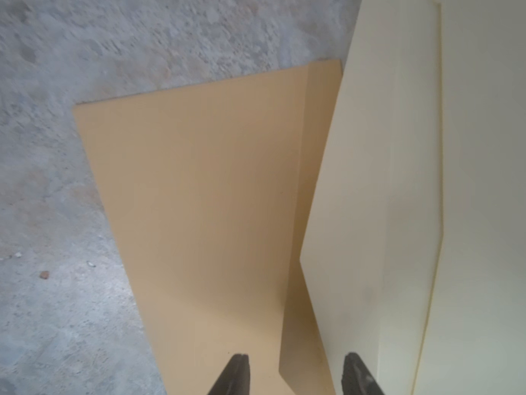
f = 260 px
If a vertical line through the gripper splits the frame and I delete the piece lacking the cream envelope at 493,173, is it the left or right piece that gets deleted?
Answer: Left
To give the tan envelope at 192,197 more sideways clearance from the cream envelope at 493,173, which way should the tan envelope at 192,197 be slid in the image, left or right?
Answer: Left
